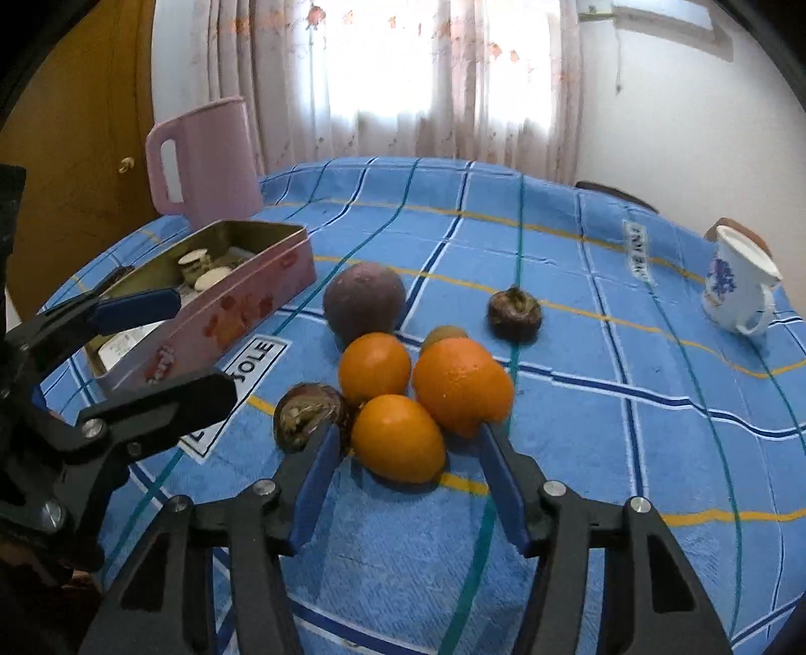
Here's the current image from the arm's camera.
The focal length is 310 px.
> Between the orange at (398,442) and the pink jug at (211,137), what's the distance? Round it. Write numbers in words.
Fifty centimetres.
